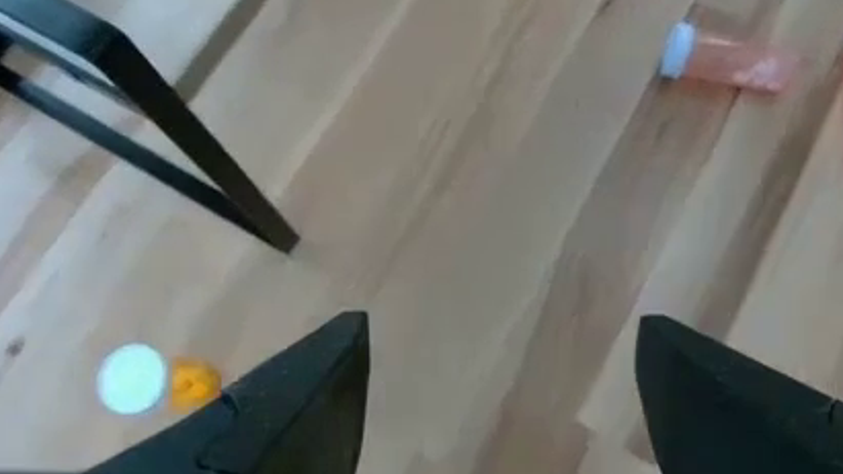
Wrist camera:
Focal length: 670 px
Prompt: which way from the white cap near (681, 40) are the jaws in the image, right or left?
Response: left

Prompt: I need the gripper to get away from the white cap near (681, 40). In the image, should it go down or up?
Response: down

Prompt: Does pushing the gripper 7 inches ahead make its fingertips undershoot the white cap near (681, 40)? (Y/N)
Response: Y

